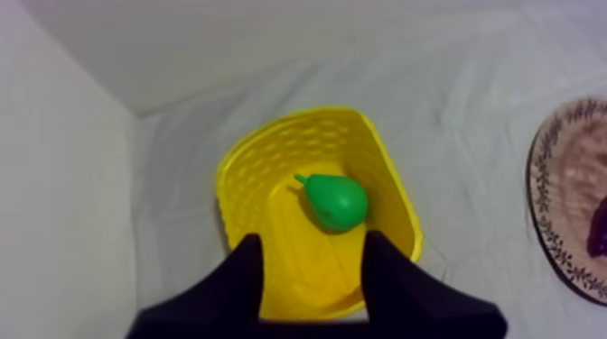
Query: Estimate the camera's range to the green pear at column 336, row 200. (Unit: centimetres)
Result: I'd estimate 42.8 centimetres.
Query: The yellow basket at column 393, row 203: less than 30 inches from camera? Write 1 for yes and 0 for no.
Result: 1
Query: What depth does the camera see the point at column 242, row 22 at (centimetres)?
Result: That's 51.1 centimetres.
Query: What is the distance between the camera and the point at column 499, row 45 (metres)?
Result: Its depth is about 0.517 metres.
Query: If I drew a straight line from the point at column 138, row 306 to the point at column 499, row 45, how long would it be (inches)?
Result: I'd say 29.8 inches.
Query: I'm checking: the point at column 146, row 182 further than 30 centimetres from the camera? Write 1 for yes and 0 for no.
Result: 1
